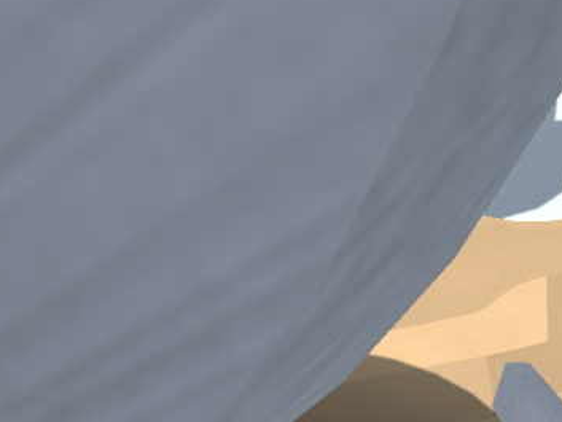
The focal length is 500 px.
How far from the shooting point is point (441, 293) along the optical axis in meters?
0.17

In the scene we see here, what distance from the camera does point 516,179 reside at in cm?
14.7

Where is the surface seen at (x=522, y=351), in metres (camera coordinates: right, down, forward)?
(0.083, 0.048, 0.178)

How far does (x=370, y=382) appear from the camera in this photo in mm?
184

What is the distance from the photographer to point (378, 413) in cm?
19.0

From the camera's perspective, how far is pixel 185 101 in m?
0.007

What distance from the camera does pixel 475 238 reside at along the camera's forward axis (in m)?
0.16

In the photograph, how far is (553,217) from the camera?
0.500 ft

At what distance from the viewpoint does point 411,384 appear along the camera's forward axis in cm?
18.4

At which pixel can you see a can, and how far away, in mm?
[155,190], 7 mm

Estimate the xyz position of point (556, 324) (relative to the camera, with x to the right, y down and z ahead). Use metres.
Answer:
(0.091, 0.038, 0.173)
